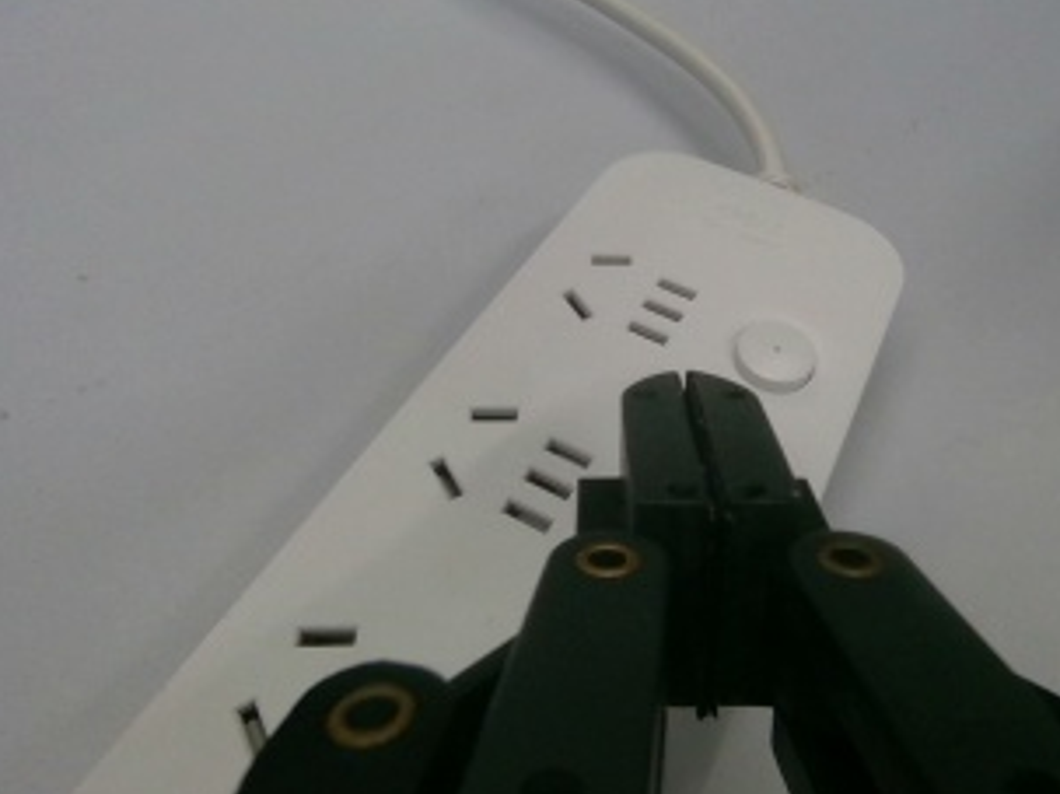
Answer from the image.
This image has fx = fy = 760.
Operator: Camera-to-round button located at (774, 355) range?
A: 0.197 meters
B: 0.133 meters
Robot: B
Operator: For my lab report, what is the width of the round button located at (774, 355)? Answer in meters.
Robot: 0.014 meters
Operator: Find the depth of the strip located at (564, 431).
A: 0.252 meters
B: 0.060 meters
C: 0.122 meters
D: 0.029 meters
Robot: C
